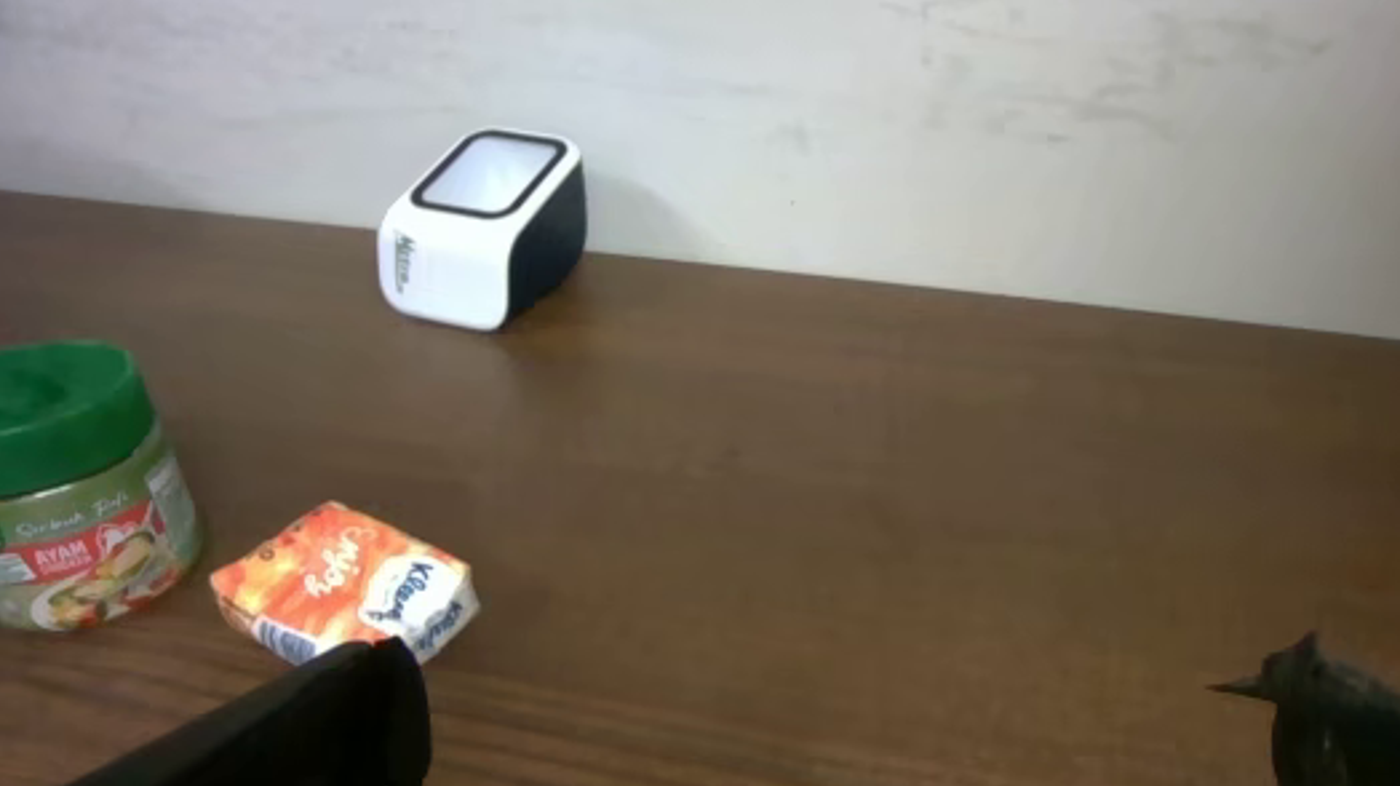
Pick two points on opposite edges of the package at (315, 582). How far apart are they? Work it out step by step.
True size ≈ 8.8 cm
Edges: (212, 582), (471, 582)
Apparent size = 471 - 212 = 259 px
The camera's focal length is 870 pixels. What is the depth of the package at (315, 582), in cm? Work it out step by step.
Depth = focal length × true size / apparent size = 870 × 8.8 / 259 = 29.6 cm
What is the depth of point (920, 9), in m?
0.54
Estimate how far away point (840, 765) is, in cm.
27.9
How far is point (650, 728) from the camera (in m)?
0.29
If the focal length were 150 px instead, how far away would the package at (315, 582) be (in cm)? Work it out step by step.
Depth = focal length × true size / apparent size = 150 × 8.8 / 259 = 5.1 cm
